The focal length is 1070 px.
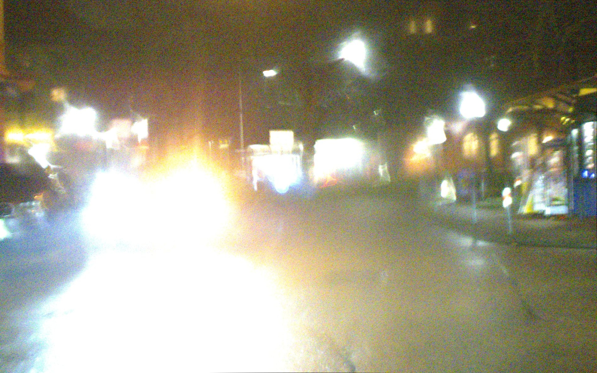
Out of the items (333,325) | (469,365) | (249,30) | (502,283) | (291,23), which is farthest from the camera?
(249,30)

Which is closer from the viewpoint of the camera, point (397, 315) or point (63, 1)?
point (397, 315)

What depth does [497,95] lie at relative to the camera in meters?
37.2

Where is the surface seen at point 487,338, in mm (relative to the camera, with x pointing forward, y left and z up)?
(8837, -1581, -1286)

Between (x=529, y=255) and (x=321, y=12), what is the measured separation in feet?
99.8

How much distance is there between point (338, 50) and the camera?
152 feet

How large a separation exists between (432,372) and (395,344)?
1.07 m

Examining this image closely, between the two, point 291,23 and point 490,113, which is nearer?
point 490,113

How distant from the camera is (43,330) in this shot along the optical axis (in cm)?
990

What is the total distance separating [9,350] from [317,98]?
1506 inches

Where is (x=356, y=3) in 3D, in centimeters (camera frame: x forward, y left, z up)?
(4777, -267, 800)

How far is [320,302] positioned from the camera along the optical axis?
36.9 feet

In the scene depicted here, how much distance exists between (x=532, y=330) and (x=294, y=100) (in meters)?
37.8

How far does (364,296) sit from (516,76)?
20796 mm

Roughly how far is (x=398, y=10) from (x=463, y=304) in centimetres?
3873

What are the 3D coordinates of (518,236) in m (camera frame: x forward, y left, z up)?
(20.05, -4.18, -1.00)

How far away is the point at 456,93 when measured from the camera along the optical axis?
122ft

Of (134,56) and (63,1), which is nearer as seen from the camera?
(63,1)

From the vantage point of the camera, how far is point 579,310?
10299mm

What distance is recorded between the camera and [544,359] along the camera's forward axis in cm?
820

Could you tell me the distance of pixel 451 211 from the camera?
3003cm

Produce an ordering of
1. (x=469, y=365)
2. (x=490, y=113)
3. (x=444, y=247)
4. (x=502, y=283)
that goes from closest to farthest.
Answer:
(x=469, y=365), (x=502, y=283), (x=444, y=247), (x=490, y=113)

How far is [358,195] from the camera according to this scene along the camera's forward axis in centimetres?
4659
